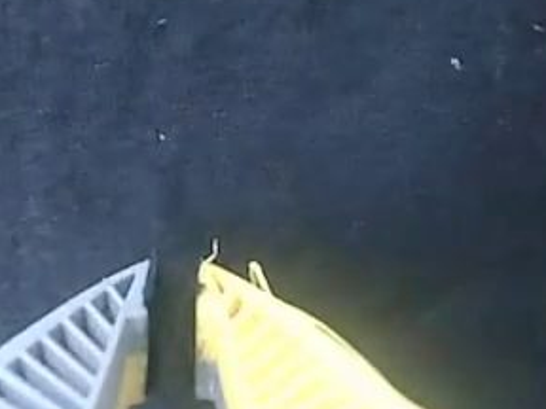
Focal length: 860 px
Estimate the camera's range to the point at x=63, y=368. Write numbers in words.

one hundred eight millimetres

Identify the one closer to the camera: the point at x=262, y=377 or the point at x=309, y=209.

the point at x=262, y=377

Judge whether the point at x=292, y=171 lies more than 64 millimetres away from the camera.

yep

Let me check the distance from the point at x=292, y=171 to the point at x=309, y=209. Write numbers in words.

seven millimetres

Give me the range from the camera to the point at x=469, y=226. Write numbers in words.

one hundred thirty-nine millimetres

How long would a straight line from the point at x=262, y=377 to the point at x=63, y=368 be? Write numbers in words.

twenty-five millimetres

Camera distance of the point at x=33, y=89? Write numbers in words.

one hundred forty-five millimetres

